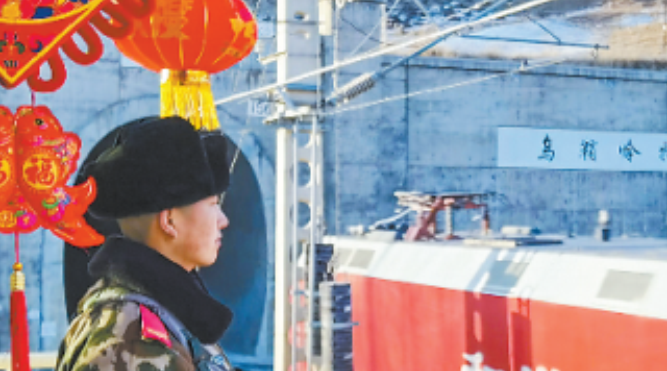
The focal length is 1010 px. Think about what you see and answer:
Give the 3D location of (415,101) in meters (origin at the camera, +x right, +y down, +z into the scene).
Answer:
(1.49, -1.51, 18.11)

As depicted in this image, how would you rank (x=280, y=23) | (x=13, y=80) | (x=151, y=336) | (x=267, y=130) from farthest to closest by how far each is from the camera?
(x=267, y=130) → (x=280, y=23) → (x=13, y=80) → (x=151, y=336)

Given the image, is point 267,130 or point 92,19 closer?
point 92,19

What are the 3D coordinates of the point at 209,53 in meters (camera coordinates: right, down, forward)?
(-0.45, -0.50, 3.97)

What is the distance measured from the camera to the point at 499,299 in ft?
28.8

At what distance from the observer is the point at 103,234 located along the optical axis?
2497 millimetres

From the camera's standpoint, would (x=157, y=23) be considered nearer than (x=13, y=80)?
No

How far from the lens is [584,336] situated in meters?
7.54

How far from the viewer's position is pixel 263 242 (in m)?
19.1

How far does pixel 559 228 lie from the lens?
1900 cm

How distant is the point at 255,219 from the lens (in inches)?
762

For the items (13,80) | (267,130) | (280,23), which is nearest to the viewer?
(13,80)

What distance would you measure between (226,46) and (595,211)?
16184 millimetres

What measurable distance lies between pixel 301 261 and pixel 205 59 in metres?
5.56

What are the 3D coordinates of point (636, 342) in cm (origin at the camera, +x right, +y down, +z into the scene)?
(216, 113, 695)

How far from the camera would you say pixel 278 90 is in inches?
340

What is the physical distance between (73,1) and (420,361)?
8136 mm

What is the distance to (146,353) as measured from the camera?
1818 millimetres

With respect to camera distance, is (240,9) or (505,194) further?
(505,194)

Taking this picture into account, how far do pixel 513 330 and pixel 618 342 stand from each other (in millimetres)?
1466

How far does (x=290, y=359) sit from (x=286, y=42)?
9.27 feet

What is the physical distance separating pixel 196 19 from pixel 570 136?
15.8 metres

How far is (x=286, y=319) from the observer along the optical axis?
9198 mm
